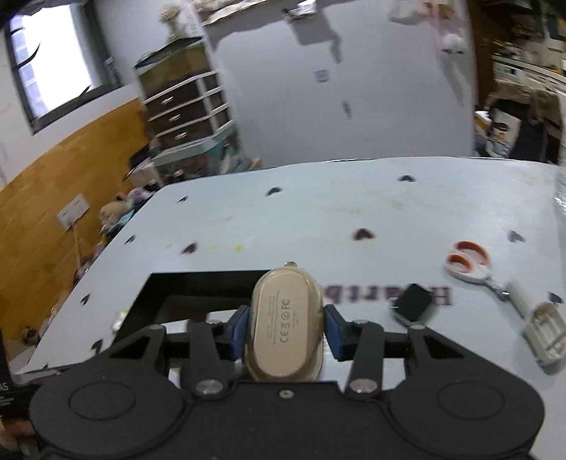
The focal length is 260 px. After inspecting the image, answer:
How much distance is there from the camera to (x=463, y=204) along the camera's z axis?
1.144 feet

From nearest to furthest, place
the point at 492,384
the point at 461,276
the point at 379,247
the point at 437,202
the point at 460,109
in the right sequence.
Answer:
the point at 492,384 → the point at 461,276 → the point at 379,247 → the point at 437,202 → the point at 460,109

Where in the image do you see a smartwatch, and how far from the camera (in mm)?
[412, 303], 246 mm

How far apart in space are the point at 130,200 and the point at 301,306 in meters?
1.19

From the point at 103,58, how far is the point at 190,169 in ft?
3.31

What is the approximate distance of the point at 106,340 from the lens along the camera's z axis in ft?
1.05

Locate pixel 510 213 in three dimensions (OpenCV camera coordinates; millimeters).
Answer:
(348, -50, 303)

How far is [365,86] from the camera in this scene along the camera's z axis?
0.94m

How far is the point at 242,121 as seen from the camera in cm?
119.4

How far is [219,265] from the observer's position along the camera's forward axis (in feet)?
1.28

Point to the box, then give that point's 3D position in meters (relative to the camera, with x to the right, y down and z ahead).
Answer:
(198, 287), at (-0.108, 0.050, 0.299)

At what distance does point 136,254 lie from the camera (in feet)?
1.59

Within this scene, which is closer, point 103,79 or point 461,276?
point 461,276

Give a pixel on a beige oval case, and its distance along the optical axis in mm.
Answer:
[283,322], 124 mm

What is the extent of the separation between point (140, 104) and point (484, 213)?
1.65 metres

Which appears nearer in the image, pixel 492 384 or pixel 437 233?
pixel 492 384

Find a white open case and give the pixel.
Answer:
[545,334]

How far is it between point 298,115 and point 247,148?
12.73 inches

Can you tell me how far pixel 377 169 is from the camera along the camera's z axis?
0.49m

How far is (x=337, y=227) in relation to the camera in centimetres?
38.5

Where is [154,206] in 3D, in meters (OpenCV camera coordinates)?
(-0.366, -0.105, 0.646)
